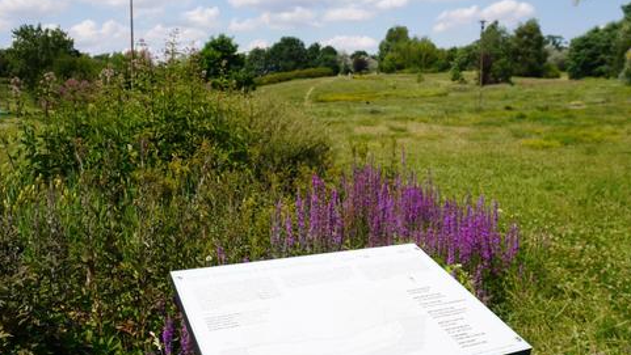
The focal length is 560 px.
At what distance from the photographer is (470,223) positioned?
4.97 metres

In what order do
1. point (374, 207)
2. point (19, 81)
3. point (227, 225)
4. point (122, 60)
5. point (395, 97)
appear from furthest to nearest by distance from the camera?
point (395, 97) > point (122, 60) > point (19, 81) > point (374, 207) > point (227, 225)

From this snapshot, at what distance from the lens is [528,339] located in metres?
4.32

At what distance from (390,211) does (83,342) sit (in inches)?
112

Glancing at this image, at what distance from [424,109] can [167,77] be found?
34.1 meters

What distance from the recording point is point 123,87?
8732 mm

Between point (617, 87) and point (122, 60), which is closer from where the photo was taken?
point (122, 60)

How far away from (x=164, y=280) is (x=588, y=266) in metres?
4.89

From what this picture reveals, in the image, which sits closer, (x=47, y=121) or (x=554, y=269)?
(x=554, y=269)

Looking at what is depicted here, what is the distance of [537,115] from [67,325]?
102 ft

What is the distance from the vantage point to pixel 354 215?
5.29 metres

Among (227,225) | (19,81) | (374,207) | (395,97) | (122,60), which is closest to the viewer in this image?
(227,225)

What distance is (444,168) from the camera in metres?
13.7

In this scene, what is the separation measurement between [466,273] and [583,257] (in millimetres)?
2869

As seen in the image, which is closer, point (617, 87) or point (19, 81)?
point (19, 81)

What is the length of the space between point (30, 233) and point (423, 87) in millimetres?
65947

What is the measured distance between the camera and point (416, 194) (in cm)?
564

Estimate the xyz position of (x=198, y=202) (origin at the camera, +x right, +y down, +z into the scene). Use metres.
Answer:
(-0.91, 0.19, 4.40)

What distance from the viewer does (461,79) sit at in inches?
2865

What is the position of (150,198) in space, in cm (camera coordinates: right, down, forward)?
(-115, 15, 392)

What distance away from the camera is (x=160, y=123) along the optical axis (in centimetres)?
717

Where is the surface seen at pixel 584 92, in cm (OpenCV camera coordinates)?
(2537, -806, 5369)

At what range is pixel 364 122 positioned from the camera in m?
29.7
